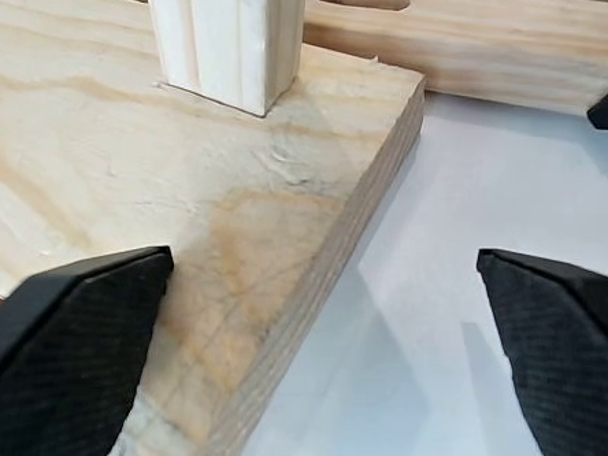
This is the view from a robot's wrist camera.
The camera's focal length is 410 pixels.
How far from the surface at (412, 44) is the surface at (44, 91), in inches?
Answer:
4.5 inches
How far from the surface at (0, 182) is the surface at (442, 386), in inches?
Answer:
4.8 inches
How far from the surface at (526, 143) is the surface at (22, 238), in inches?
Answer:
5.6 inches
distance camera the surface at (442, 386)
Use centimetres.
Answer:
9.4 centimetres
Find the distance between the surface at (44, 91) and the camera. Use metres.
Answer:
0.129 metres
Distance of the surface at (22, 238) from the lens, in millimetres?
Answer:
101 millimetres
